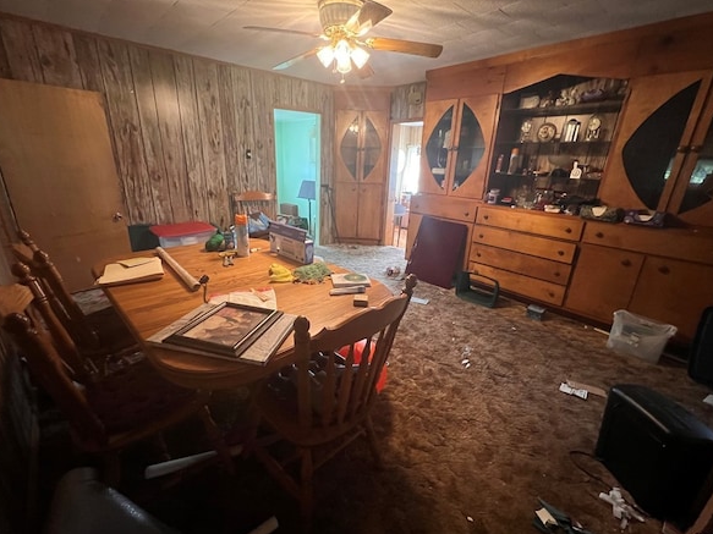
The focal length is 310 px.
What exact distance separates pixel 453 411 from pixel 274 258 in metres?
1.40

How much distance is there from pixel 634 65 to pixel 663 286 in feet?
5.72

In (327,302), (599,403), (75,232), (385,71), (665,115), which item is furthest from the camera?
(385,71)

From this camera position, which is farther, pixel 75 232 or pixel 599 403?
pixel 75 232

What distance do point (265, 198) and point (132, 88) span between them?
163cm

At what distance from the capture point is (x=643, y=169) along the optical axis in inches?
101

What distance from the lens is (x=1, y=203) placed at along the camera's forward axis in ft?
8.46

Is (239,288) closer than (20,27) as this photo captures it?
Yes

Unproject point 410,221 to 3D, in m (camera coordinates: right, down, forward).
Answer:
(0.71, -0.60, 4.10)

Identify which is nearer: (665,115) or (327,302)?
(327,302)

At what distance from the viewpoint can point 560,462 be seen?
1.54 meters

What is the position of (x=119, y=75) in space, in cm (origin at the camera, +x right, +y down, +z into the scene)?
(-230, -186, 298)

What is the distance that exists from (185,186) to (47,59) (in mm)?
1442

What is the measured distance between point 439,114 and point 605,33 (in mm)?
1554

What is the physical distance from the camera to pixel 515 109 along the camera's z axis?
3246mm

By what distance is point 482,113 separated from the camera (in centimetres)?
333

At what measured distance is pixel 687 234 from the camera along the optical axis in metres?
2.25

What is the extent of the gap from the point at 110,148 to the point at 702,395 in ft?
17.0

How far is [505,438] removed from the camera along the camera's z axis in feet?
5.44

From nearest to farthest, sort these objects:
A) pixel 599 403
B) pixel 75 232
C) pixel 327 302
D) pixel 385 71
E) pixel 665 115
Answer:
pixel 327 302 < pixel 599 403 < pixel 665 115 < pixel 75 232 < pixel 385 71

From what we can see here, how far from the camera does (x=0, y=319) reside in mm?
847

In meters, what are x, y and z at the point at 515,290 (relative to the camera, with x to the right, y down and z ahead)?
(1.65, 0.24, 3.23)

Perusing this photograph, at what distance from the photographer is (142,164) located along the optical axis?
3260 mm
